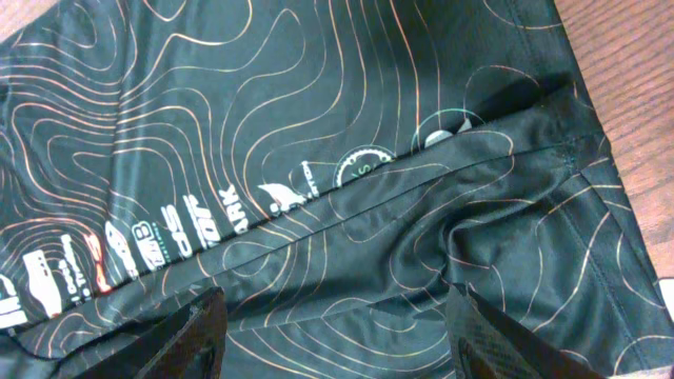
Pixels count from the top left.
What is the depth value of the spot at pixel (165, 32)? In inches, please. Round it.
About 9 inches

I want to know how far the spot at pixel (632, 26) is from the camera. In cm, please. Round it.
About 16 centimetres

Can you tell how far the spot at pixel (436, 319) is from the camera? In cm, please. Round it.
About 21 centimetres

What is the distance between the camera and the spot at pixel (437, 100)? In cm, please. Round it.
About 19 centimetres

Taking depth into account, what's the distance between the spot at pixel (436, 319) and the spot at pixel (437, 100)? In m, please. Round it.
About 0.13 metres

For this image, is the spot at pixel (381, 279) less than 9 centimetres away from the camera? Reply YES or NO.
NO

